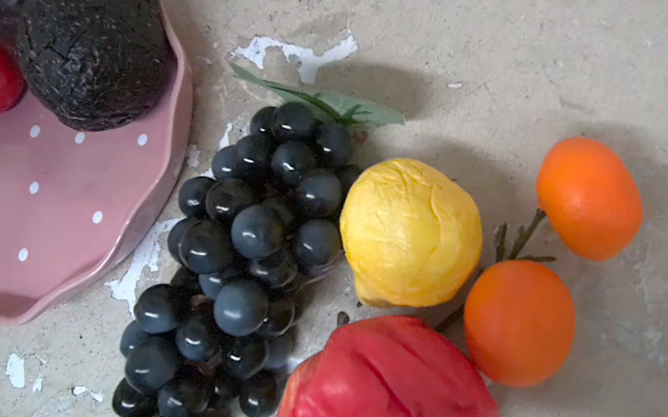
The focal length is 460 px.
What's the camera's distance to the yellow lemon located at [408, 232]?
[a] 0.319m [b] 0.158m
[b] 0.158m
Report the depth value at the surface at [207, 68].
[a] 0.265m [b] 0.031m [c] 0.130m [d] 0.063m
[a] 0.265m
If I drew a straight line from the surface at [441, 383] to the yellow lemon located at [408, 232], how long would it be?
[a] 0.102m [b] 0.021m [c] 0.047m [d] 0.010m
[c] 0.047m
